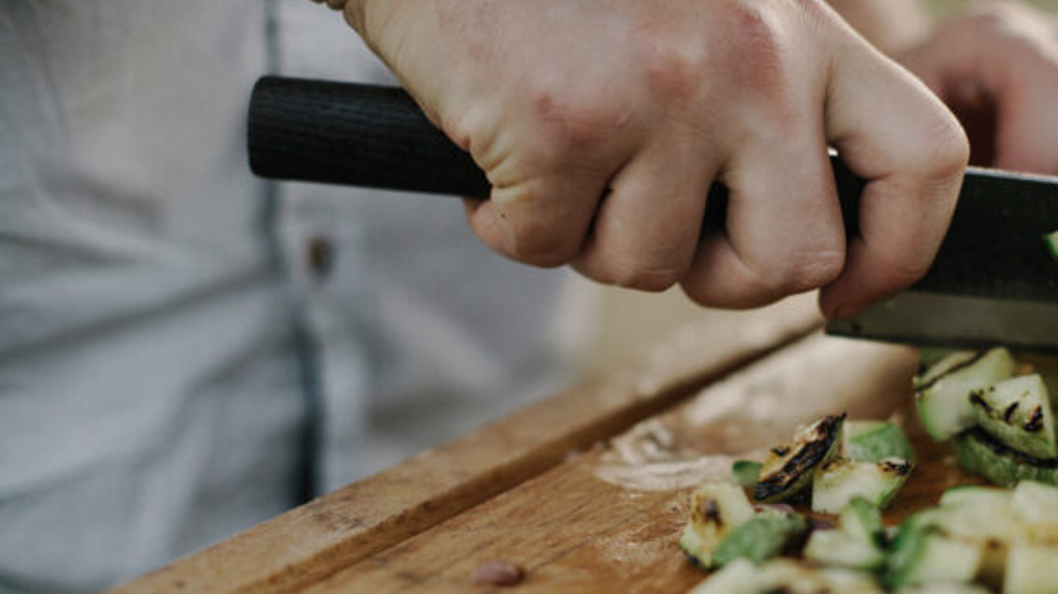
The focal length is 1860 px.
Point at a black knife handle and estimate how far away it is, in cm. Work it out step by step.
Position in the image: (389, 145)
Endpoints: (248, 122), (856, 212)
Apparent size = sqrt((856 - 248)^2 + (212 - 122)^2) = 615 px
True size: about 12.5 cm
Depth = focal length * true size / apparent size = 1860 * 12.5 / 615 = 37.8 cm
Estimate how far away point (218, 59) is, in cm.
43.9
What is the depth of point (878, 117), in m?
0.363
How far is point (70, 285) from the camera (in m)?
0.421
